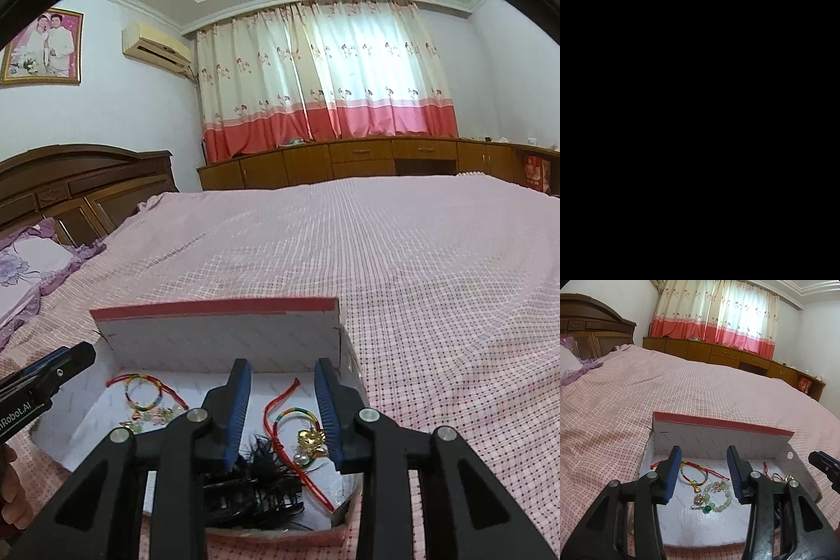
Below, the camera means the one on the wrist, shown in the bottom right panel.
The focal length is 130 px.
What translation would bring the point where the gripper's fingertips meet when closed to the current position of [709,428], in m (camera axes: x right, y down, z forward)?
(0.012, -0.020, 0.075)

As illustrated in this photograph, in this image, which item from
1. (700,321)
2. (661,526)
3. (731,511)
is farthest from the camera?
(700,321)

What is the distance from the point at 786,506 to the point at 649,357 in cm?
106.6

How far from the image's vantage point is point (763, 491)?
0.06 metres

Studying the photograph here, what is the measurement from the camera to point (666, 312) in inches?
65.75

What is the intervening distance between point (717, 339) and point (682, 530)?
8.286 feet

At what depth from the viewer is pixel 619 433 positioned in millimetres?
223

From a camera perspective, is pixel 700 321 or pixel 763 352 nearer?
pixel 700 321

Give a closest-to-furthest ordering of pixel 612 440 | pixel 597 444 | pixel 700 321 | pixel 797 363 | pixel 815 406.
pixel 597 444 → pixel 612 440 → pixel 815 406 → pixel 700 321 → pixel 797 363

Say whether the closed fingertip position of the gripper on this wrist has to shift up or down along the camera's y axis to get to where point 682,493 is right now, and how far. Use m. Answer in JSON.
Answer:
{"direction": "down", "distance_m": 0.073}

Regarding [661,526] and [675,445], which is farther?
[675,445]

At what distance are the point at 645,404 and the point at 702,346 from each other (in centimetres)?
190.5

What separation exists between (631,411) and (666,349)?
6.357ft

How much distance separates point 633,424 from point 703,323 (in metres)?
2.32

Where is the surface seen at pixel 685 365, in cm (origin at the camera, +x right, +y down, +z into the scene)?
(-10.6, -38.8, 88.2)

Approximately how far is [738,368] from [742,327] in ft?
2.88

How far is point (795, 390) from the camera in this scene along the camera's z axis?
109.6cm

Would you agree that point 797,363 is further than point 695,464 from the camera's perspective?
Yes

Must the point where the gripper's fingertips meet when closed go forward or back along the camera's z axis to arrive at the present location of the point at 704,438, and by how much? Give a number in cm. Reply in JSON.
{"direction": "forward", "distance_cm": 8.5}

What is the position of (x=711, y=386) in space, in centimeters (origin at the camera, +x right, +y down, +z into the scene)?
(5.4, -15.2, 59.0)

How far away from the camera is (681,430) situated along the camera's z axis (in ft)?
0.67

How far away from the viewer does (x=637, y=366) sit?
0.65 m

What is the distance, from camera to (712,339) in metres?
2.02

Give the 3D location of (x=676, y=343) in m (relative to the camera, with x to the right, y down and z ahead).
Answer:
(-0.374, -1.207, 1.832)

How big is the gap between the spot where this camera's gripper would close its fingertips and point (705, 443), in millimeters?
92

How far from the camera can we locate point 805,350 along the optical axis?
173.7 centimetres

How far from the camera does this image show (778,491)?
0.06m
